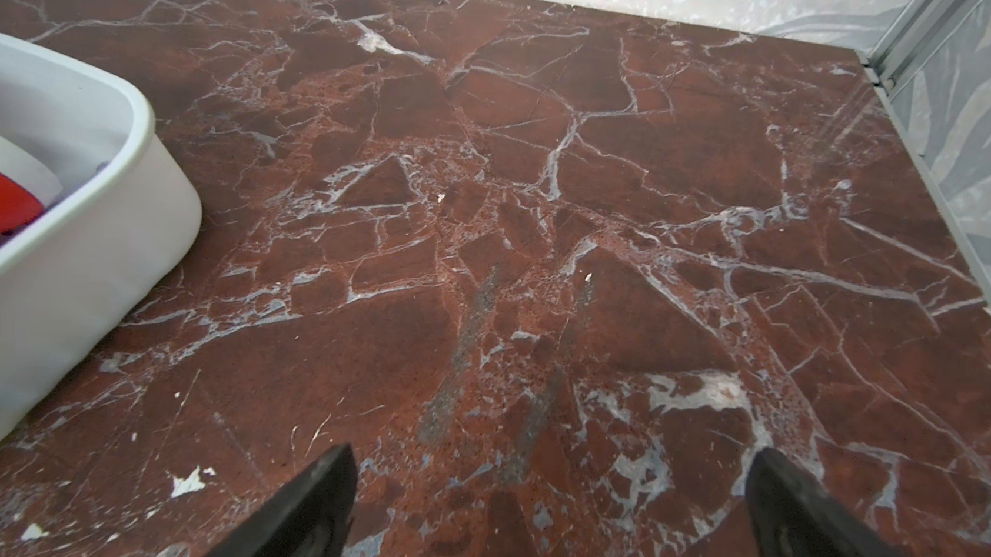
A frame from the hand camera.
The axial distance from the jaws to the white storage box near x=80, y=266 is 7.2 centimeters.
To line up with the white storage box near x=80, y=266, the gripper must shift left.
